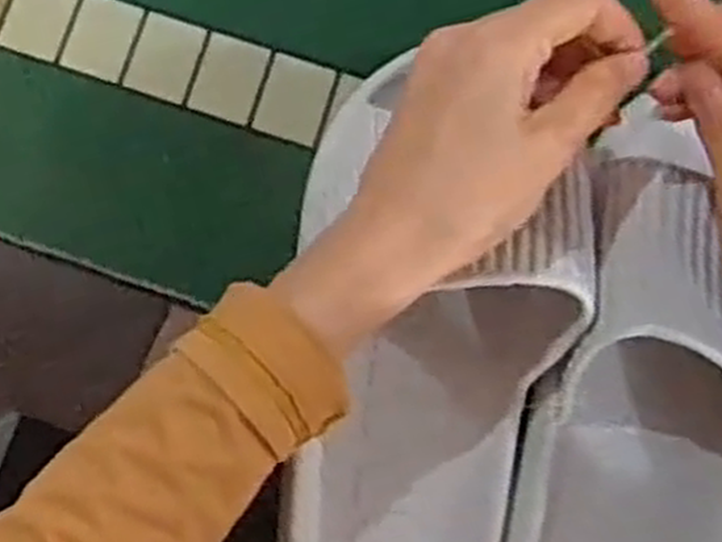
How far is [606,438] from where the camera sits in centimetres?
43.2

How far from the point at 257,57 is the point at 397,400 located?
0.542 feet

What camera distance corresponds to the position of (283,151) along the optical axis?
17.64 inches

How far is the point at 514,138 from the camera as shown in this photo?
0.35 meters

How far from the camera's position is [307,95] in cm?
45.4

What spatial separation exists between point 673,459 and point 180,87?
0.26 metres

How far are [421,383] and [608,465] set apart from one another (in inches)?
3.19

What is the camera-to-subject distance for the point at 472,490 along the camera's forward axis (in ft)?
1.36

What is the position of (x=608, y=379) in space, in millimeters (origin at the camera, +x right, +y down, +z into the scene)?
(95, 43, 430)

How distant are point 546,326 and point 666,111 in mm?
99

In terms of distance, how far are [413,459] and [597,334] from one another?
0.09m

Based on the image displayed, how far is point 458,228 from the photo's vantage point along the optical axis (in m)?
0.35

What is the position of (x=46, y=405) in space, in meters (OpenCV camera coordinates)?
(-0.136, 0.058, 0.415)

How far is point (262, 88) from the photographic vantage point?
1.479 feet

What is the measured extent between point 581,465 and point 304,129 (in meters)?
0.18

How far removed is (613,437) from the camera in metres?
0.43

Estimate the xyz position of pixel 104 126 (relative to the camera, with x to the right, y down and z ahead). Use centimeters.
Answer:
(-11.6, -6.5, 43.8)

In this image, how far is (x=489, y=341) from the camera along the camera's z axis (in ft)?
1.43
